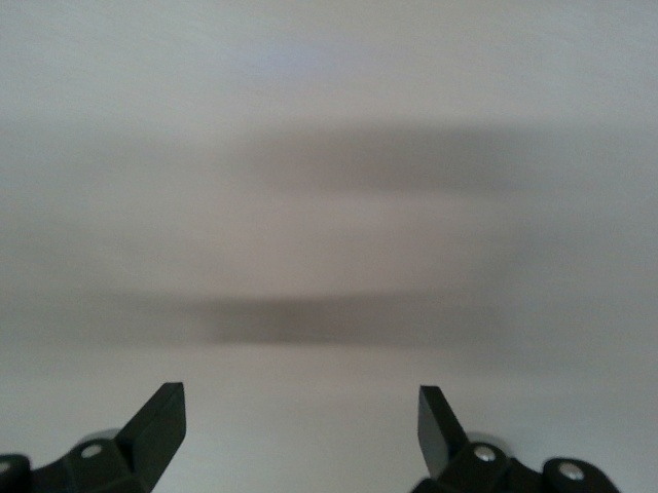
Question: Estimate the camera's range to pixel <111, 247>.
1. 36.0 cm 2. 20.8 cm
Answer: 2

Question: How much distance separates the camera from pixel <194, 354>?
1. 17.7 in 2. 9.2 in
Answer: 2

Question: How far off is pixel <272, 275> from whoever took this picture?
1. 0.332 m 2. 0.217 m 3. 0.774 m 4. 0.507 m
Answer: 2

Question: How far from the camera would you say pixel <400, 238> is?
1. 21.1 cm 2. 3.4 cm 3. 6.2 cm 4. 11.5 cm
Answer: 1

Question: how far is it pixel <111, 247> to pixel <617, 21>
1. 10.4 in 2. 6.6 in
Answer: 1

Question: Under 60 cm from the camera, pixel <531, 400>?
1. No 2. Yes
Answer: 2

